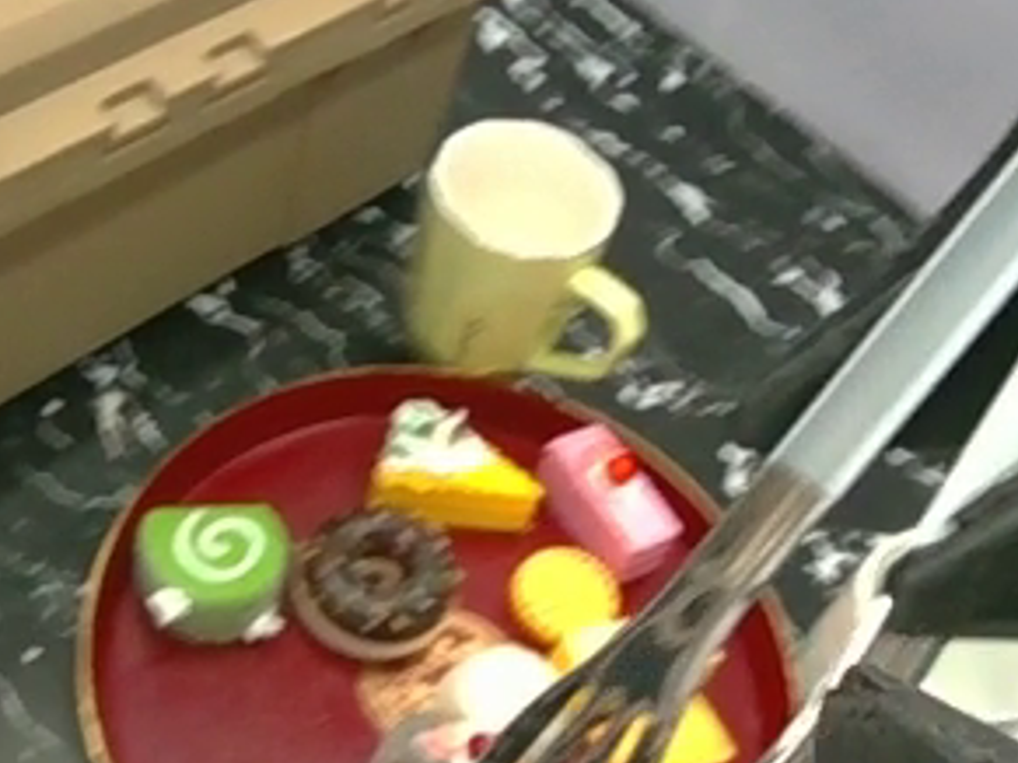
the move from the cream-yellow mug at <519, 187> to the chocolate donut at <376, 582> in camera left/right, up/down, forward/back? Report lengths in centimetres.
6.4 left; 17.4 down; 4.0 back
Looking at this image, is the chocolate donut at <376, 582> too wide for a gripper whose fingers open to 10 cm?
No
